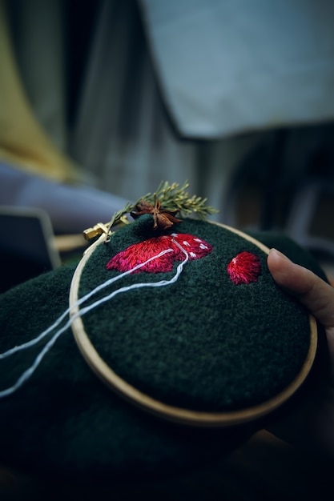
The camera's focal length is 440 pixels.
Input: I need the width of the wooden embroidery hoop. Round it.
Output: Somewhere near 0.14 m.
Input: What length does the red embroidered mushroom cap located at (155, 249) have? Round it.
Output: Looks like 0.08 m.
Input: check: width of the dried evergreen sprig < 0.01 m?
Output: no
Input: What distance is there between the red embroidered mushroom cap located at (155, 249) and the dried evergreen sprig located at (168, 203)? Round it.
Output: Just about 0.05 m.
